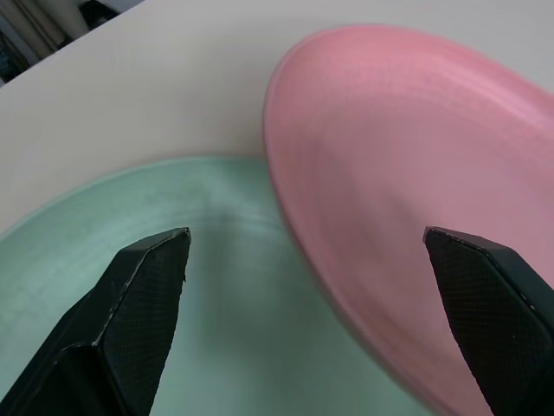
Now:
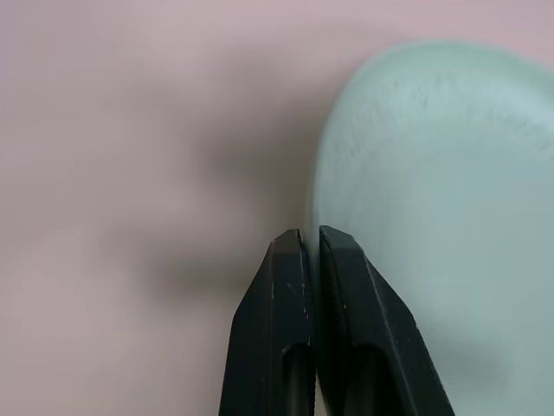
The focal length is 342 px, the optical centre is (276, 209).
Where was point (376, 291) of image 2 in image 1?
on the gripper
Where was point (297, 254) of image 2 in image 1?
on the gripper
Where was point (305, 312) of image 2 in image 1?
on the gripper
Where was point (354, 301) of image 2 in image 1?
on the gripper
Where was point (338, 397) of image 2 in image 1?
on the gripper
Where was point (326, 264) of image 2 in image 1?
on the gripper
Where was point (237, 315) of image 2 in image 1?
on the gripper
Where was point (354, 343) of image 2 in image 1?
on the gripper
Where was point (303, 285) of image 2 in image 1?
on the gripper
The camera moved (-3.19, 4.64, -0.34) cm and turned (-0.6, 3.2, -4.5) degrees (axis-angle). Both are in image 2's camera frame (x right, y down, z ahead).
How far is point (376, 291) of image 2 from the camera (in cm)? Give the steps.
Same point in image 1: it moves with the camera, so can't triangulate
Estimated depth ≈ 7.0 cm
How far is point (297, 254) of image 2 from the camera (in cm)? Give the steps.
Same point in image 1: it moves with the camera, so can't triangulate
Estimated depth ≈ 7.6 cm
